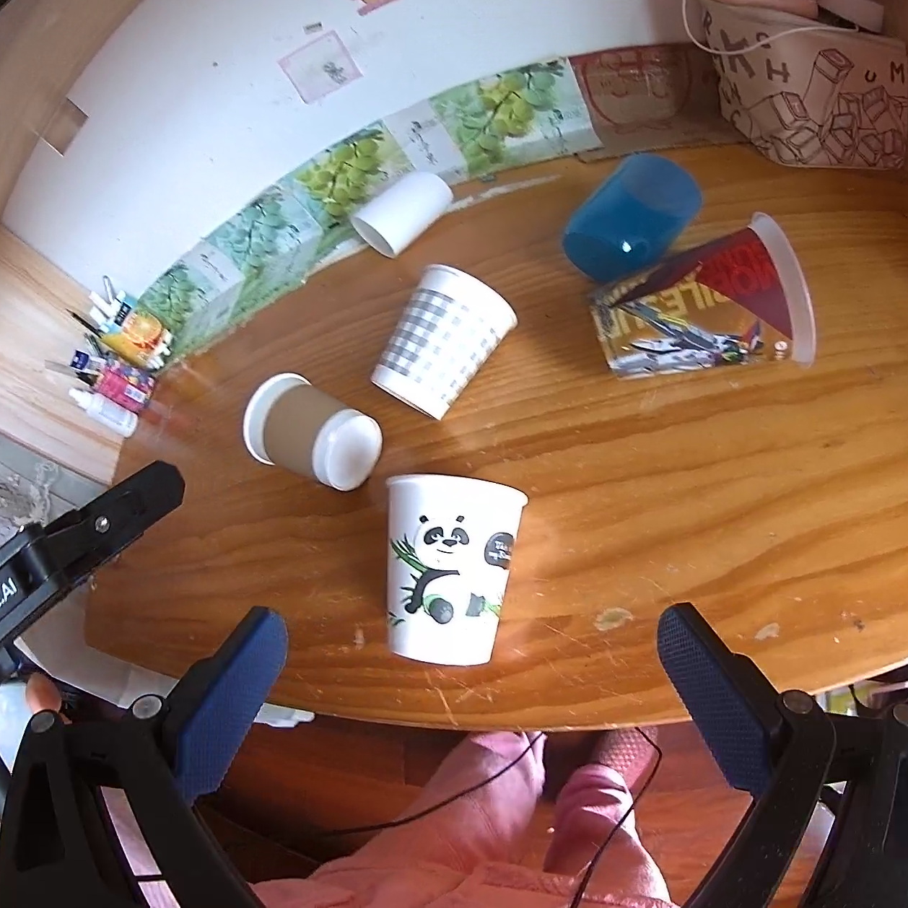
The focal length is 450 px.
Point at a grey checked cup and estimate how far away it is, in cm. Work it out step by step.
Pixel: (441, 349)
Endpoints: (409, 405), (480, 280)
Span in the image = √((480 − 409)² + (405 − 280)²) = 144 px
True span ≈ 8.8 cm
Distance from the camera = focal length × true span / span in the image = 450 × 8.8 / 144 = 27.5 cm
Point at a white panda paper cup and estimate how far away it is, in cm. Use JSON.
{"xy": [449, 569], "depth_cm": 19.9}
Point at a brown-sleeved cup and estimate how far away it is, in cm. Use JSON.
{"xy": [308, 431], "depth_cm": 27.3}
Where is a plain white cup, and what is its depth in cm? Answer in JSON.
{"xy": [402, 211], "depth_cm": 36.6}
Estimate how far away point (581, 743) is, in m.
0.771
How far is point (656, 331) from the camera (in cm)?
20.4
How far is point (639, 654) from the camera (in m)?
0.201
